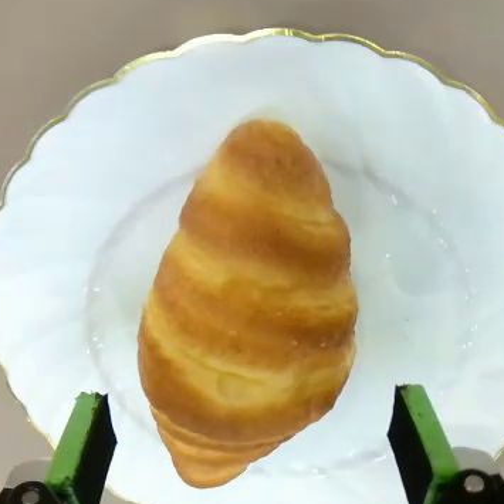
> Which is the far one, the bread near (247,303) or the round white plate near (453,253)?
The more distant is the round white plate.
